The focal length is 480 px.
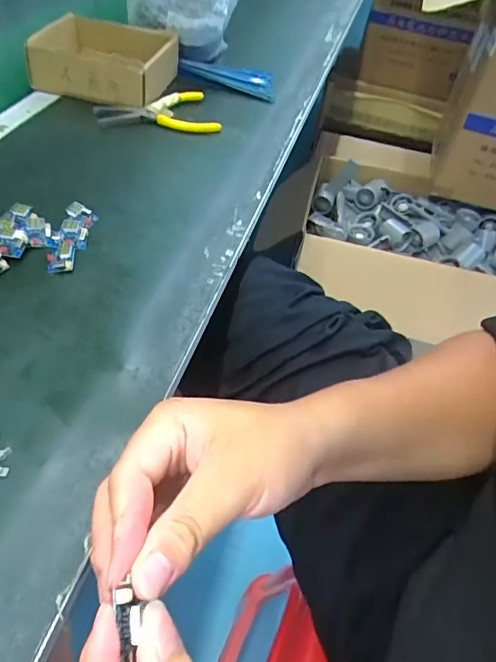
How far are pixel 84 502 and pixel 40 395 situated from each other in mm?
83

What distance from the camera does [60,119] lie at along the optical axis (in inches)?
22.95

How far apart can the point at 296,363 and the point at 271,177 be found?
21.5cm

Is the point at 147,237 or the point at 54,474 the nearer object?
the point at 54,474

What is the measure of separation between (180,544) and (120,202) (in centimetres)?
41.0

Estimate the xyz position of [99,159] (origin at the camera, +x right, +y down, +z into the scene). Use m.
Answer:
(-0.185, -0.212, 0.568)

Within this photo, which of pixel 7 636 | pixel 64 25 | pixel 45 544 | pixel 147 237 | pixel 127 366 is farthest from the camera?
pixel 64 25

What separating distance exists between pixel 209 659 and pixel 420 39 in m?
1.669

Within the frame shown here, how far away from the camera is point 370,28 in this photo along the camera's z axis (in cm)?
153.3

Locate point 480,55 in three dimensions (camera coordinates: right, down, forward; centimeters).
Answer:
(49.9, -59.0, 100.7)

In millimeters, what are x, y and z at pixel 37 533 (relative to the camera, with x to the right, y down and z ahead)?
(-118, 113, 272)

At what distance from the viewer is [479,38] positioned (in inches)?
38.42

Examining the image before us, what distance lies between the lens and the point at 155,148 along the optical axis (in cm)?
57.0

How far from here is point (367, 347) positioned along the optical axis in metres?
0.485

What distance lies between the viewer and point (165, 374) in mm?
350

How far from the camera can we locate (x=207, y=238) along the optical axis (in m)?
0.447

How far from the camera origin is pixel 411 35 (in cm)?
145.4

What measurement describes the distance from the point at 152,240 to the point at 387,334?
260 millimetres

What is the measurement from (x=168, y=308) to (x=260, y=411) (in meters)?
0.158

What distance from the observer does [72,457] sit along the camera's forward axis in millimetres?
302

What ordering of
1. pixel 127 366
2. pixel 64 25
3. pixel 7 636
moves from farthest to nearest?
pixel 64 25 → pixel 127 366 → pixel 7 636

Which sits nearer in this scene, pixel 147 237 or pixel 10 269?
pixel 10 269

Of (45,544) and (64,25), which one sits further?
(64,25)
